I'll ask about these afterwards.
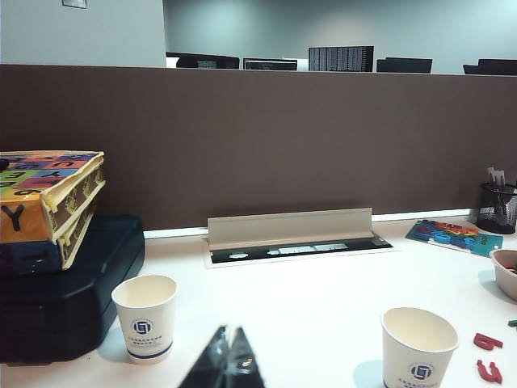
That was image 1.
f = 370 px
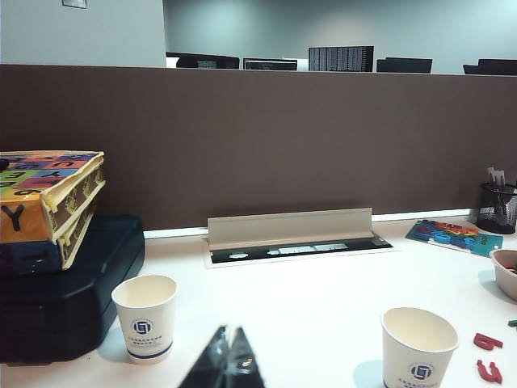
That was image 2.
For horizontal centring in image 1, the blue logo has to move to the left.
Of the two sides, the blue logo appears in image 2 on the right.
